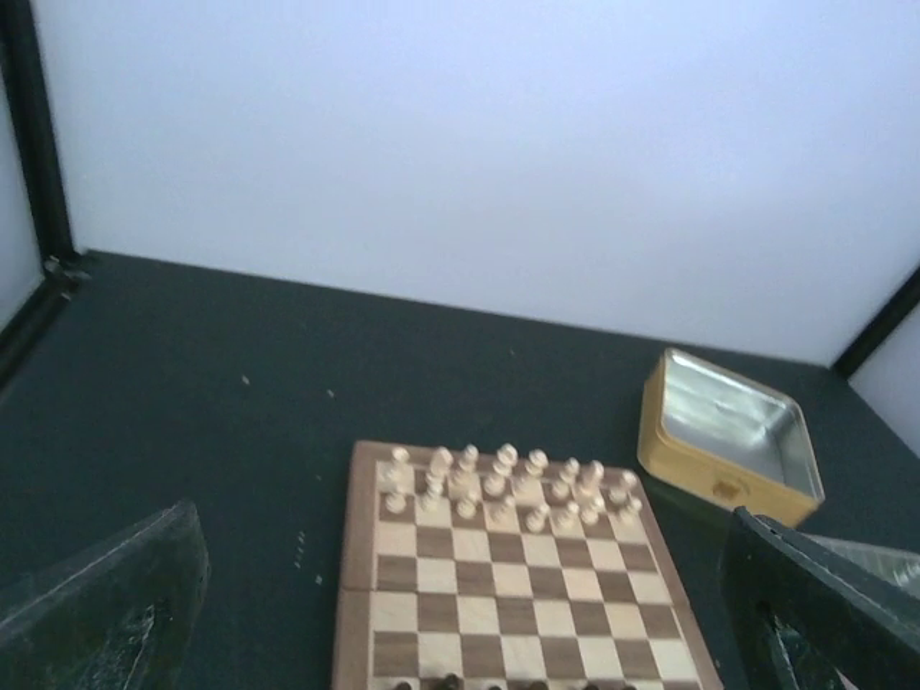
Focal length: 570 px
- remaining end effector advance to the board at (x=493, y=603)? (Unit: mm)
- Approx. 229 millimetres
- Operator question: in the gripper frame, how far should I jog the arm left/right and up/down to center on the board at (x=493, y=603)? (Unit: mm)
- Right by 20 millimetres and down by 286 millimetres
